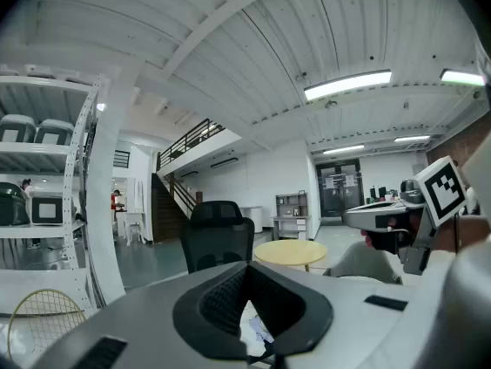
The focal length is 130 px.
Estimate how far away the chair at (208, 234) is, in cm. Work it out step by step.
True size ≈ 50.3 cm
Opposite edges: (181, 240), (255, 226)
Size in the image = √((255 - 181)² + (240 - 226)²) = 75 px
Depth = focal length · true size / size in the image = 130 · 50.3 / 75 = 87.2 cm
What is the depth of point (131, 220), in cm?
252.9
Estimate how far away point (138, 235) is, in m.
2.681
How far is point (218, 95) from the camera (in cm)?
176.7
